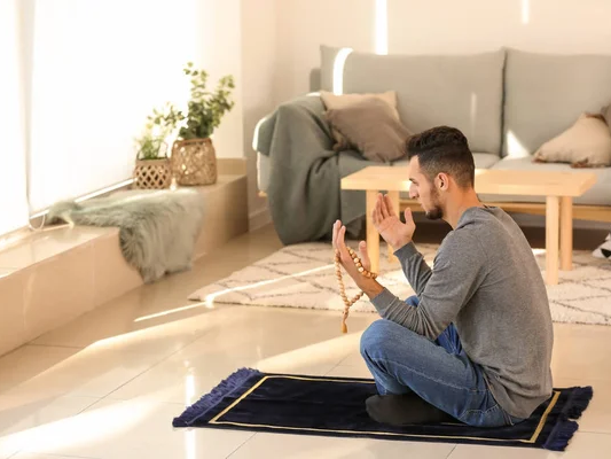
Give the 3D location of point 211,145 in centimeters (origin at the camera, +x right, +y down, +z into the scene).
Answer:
(-51, -46, 617)

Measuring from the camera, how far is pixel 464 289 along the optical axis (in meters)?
2.92

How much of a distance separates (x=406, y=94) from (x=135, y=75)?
1524mm

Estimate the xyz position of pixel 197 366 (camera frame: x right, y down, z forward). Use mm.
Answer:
(-370, 471, 3902)

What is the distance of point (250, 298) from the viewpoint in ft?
15.8

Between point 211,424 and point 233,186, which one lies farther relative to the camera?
point 233,186

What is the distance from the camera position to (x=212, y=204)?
604 cm

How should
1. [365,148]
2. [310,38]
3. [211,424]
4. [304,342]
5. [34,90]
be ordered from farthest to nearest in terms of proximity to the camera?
[310,38] > [365,148] > [34,90] > [304,342] > [211,424]

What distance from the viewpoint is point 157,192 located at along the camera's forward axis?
18.7 ft

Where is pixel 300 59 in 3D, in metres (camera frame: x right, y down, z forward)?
(-0.03, -1.06, 7.09)

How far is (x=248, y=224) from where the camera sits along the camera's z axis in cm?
660

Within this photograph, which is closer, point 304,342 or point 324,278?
point 304,342

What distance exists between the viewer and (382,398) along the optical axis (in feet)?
10.8

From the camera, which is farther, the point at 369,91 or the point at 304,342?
the point at 369,91

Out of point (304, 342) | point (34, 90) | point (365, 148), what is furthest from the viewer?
point (365, 148)

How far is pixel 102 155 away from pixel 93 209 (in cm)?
54

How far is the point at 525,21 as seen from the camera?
21.6 ft

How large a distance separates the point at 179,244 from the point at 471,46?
2337 mm

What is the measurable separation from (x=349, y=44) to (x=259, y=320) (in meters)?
2.91

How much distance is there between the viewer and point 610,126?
5.76 metres

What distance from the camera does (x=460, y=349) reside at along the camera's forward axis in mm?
3216

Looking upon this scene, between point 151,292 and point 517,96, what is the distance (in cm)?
242

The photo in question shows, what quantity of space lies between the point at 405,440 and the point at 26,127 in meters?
2.49
